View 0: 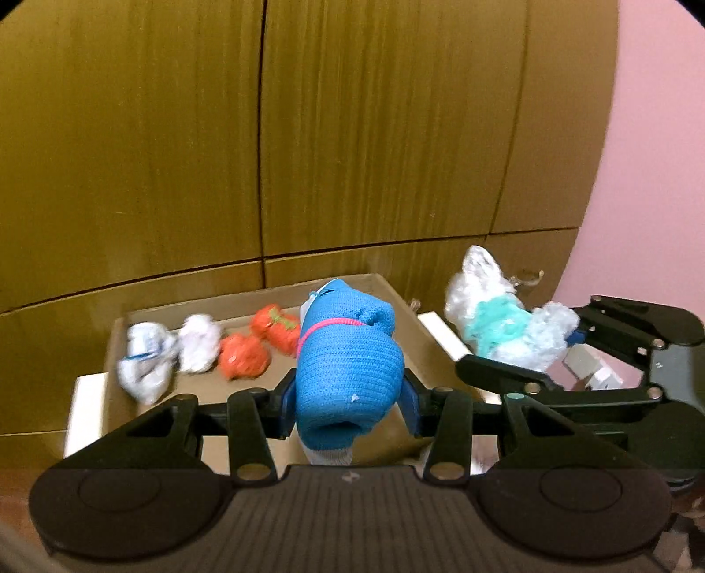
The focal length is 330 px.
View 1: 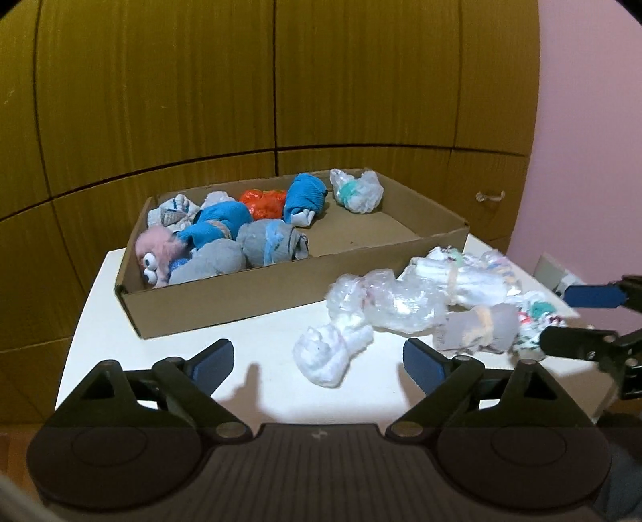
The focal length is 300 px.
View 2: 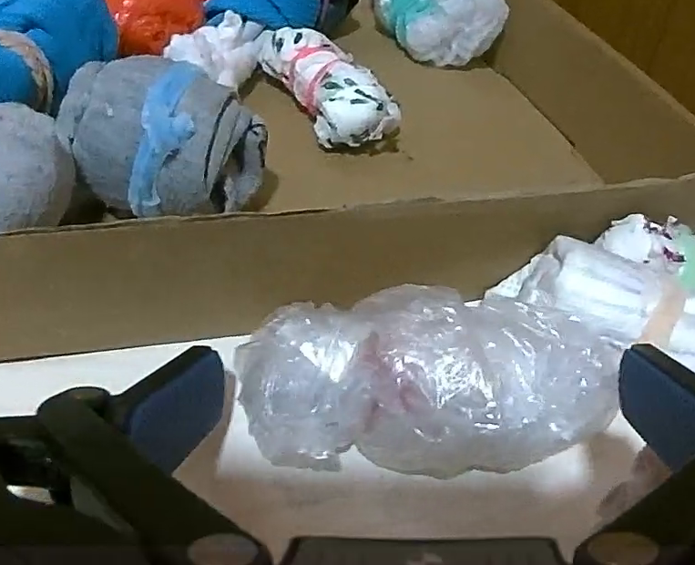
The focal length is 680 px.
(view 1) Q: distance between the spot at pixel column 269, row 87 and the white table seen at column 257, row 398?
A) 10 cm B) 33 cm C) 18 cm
B
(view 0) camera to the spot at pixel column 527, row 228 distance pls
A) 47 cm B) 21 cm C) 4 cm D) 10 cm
A
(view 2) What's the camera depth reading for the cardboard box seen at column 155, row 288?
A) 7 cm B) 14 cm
B
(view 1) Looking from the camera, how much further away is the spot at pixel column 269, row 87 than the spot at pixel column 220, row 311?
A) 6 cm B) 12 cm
B
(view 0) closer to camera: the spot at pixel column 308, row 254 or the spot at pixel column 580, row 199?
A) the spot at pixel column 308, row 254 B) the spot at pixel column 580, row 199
A
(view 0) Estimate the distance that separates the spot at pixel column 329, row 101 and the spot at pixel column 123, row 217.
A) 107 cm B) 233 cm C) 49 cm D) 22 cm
D
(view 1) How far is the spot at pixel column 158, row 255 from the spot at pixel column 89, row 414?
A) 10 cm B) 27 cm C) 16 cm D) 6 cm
C
